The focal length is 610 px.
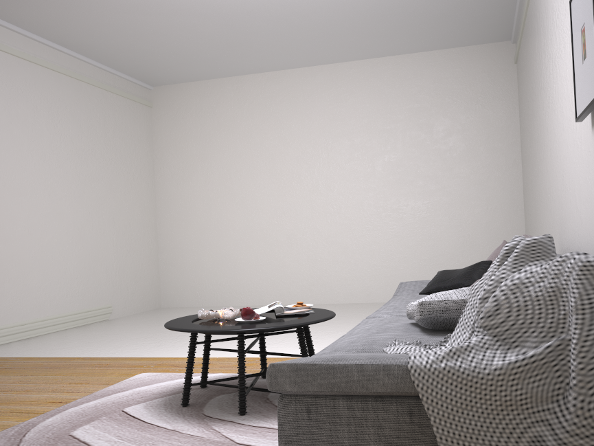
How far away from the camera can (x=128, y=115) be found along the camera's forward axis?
8.39 metres

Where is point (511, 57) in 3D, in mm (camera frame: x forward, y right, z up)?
(7523, 2668, 2053)

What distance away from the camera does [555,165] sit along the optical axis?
4.25 metres

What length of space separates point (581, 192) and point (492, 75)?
4799 millimetres

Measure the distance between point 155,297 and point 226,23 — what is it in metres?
4.08

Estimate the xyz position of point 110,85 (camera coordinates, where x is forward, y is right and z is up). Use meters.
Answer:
(8.02, -2.41, 1.78)

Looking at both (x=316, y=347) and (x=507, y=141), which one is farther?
(x=507, y=141)

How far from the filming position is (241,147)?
8565 millimetres

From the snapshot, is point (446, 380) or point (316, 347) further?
point (316, 347)

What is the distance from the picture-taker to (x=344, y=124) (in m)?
8.14

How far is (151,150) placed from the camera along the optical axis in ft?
29.2

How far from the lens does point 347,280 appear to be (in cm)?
809

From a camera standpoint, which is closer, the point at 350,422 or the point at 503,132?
the point at 350,422

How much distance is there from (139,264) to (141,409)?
5.39 meters

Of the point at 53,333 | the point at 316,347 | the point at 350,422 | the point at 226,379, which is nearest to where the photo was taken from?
the point at 350,422

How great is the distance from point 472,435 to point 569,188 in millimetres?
2471

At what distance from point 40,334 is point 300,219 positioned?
351cm

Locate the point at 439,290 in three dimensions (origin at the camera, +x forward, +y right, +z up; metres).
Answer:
(3.86, 0.91, -0.43)

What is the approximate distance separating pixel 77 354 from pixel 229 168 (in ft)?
13.1

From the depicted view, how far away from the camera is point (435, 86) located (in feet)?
25.6

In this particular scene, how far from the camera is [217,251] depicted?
864 centimetres

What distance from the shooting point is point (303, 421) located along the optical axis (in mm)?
1785

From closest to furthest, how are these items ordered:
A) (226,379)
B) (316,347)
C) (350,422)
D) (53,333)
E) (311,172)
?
(350,422) → (226,379) → (316,347) → (53,333) → (311,172)
